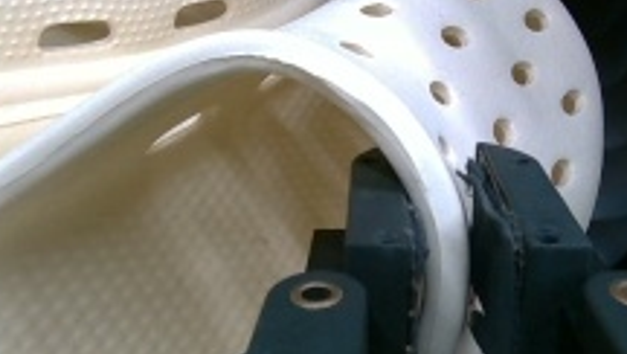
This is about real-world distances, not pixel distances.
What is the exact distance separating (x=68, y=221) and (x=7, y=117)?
1.62 inches

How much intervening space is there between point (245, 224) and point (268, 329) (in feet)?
0.395

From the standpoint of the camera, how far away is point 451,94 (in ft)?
0.408

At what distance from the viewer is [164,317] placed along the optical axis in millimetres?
175

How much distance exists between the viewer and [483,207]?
0.088 m

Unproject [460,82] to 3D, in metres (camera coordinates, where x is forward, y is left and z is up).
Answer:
(0.129, -0.031, 0.020)

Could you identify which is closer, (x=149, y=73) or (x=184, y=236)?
(x=149, y=73)

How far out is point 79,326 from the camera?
0.552 feet

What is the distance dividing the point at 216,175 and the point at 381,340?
11.6 cm

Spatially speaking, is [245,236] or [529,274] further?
[245,236]

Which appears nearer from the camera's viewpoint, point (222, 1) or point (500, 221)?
point (500, 221)

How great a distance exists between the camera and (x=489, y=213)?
0.283ft

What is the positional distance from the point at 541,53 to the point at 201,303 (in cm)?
11.4

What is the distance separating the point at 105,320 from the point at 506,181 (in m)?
0.119

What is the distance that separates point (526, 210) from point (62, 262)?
0.127 m

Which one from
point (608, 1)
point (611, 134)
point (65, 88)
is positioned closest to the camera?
point (65, 88)

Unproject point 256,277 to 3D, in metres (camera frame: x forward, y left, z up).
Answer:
(0.186, 0.016, -0.029)

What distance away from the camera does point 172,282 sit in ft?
0.587

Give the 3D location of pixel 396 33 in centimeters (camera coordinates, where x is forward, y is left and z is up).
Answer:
(13.5, -1.8, 3.1)

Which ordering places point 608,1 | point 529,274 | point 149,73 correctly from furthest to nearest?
point 608,1 → point 149,73 → point 529,274

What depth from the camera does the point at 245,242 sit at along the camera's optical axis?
187mm

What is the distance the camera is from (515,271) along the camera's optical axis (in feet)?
0.251

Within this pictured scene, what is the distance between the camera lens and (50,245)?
16.6cm
